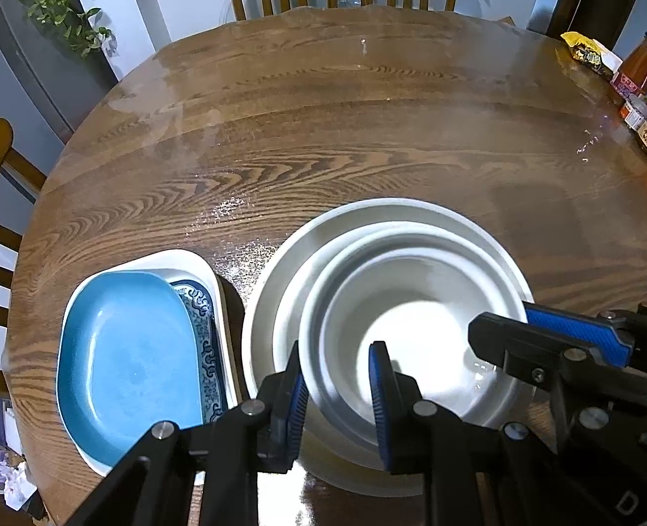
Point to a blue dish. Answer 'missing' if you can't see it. [127, 361]
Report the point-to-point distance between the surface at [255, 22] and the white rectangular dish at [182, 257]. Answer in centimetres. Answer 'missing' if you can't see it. around 45.2 centimetres
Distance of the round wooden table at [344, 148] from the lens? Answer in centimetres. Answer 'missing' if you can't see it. around 23.5 centimetres
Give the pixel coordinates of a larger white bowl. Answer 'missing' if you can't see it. [270, 296]
